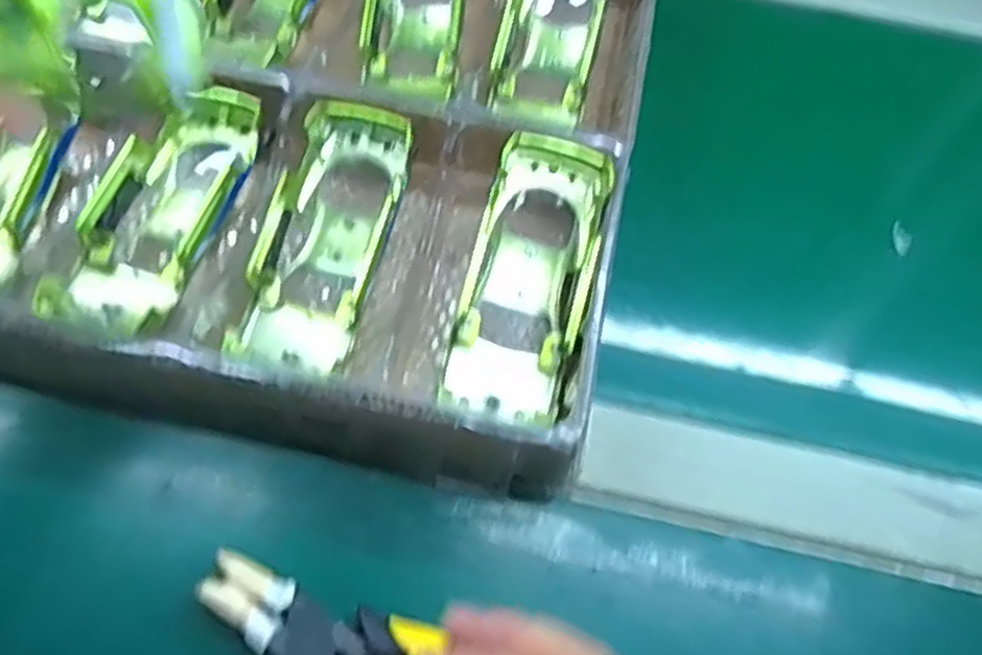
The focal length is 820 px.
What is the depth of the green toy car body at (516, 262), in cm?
37.0
